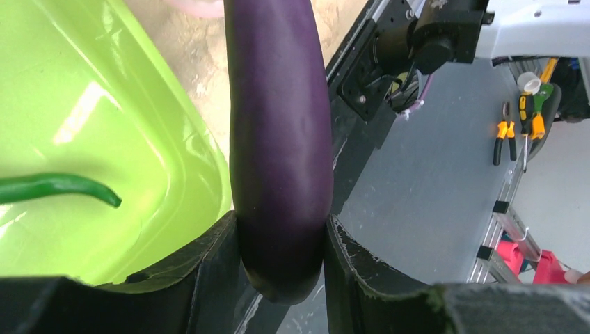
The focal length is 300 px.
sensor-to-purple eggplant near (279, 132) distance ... 4 inches
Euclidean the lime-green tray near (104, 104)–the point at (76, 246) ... 5 inches
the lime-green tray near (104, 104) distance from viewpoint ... 10 inches
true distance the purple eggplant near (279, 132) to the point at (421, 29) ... 11 inches
